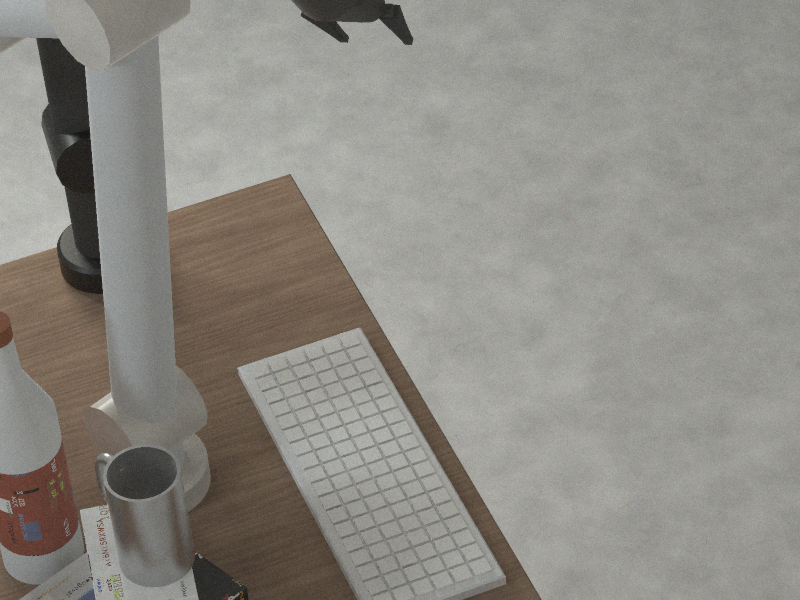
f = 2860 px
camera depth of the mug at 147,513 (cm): 238
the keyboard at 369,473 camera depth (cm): 270
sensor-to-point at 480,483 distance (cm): 353
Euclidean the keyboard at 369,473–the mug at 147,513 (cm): 36
